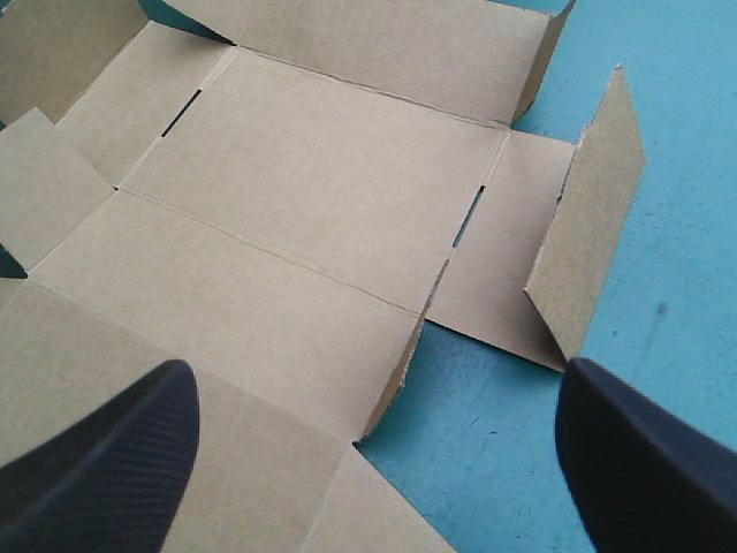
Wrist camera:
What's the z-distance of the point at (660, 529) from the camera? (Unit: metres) About 0.083 metres from the camera.
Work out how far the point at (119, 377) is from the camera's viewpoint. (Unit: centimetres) Depth: 39.1 centimetres.
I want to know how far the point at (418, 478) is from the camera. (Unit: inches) About 13.8 inches.
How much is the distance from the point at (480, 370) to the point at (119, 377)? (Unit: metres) Roughly 0.245 metres in a straight line.
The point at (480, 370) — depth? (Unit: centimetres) Somewhere near 38.0 centimetres.
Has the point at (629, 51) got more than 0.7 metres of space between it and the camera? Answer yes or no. No.
